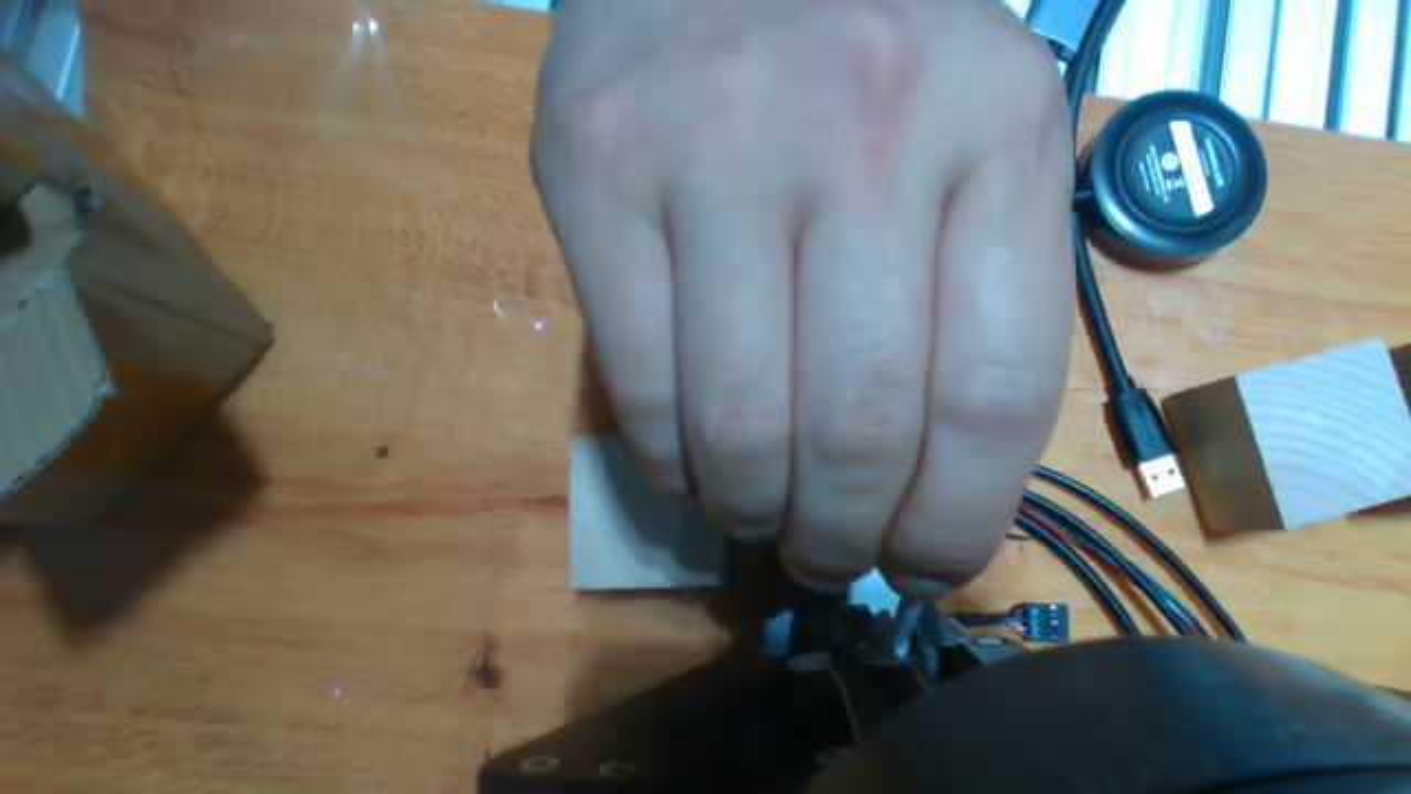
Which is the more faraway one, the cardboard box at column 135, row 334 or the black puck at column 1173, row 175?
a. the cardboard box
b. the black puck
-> b
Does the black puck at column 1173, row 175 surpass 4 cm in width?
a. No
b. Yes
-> b
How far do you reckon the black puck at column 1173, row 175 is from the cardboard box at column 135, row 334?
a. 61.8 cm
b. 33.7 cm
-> b
